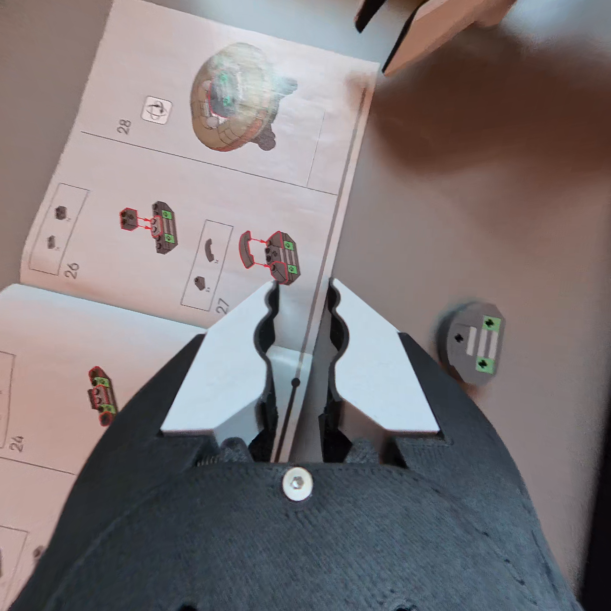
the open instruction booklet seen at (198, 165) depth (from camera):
16.0 cm
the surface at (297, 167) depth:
16.2 cm
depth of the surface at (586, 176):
16.8 cm
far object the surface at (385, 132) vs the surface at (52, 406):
The surface at (385, 132)
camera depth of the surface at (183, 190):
15.8 cm
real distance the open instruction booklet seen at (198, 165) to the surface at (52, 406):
16.1 cm
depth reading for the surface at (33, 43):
16.2 cm
